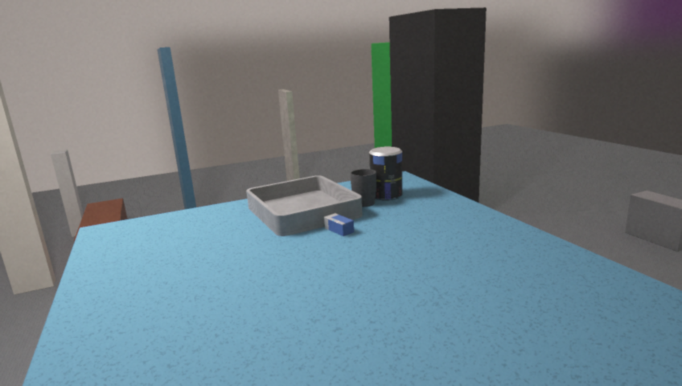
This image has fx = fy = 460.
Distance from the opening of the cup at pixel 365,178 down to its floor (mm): 70
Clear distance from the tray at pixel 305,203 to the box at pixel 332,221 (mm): 5
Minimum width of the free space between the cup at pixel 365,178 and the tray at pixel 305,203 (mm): 11
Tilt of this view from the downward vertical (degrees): 72
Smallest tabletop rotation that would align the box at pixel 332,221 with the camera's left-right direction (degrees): 51
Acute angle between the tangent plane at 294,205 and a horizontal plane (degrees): 0
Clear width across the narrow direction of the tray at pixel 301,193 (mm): 177
